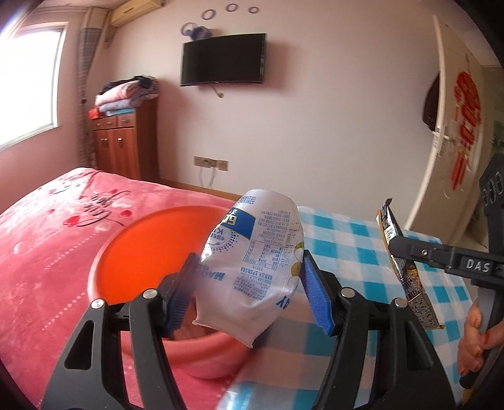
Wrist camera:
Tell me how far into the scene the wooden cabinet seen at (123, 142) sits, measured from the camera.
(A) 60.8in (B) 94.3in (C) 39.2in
A
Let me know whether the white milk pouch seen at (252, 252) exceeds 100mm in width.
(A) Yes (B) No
B
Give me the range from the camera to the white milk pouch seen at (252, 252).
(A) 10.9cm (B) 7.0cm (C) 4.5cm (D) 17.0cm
A
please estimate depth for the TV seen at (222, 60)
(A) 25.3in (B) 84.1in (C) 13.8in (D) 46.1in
D
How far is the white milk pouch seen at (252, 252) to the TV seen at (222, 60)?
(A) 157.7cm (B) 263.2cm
A
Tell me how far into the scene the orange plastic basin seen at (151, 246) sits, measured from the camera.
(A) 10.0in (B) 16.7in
A
